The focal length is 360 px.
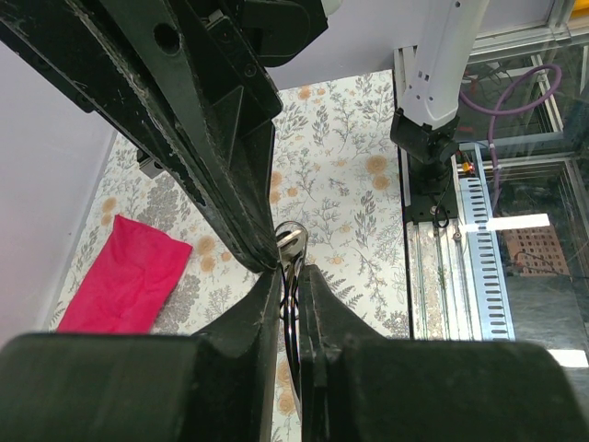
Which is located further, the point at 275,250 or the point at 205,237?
the point at 205,237

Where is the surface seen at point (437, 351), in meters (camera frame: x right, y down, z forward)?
(0.013, 0.011, 0.033)

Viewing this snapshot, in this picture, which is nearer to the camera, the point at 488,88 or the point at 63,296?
the point at 488,88

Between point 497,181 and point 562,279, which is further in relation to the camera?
point 497,181

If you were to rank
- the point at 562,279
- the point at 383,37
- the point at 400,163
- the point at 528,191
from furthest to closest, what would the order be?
1. the point at 383,37
2. the point at 400,163
3. the point at 528,191
4. the point at 562,279

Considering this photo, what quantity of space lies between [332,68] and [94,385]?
2.884 feet

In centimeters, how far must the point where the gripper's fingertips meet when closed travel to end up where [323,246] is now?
46.9

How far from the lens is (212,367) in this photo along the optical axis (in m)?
0.034

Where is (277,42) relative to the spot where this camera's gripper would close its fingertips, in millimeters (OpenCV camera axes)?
(-8, -132, 72)

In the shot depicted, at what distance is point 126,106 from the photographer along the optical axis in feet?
0.391

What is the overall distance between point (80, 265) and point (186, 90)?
794 millimetres

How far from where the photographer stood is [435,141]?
0.489 m

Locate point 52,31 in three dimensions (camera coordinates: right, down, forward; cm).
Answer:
(-7.7, -6.1, 11.1)

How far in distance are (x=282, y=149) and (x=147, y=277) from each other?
0.364 m

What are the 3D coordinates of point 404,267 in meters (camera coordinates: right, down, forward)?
(0.168, 0.065, 0.557)

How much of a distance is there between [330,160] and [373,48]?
28.7 cm

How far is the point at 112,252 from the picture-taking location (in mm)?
730

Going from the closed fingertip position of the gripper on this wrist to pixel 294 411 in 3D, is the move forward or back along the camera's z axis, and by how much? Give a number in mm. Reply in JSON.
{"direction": "forward", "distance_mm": 365}

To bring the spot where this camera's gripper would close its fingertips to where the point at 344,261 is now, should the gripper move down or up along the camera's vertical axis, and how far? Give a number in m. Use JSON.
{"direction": "down", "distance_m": 0.039}

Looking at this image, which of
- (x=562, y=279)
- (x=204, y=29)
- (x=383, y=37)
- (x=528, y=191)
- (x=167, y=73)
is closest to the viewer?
(x=167, y=73)

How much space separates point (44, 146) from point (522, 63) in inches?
39.10

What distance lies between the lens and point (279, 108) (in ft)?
0.562

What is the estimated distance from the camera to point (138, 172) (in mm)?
841

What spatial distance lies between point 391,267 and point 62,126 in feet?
2.602

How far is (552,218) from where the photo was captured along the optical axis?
0.522m

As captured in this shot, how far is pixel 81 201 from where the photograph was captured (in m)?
0.855

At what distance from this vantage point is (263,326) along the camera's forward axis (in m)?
0.081
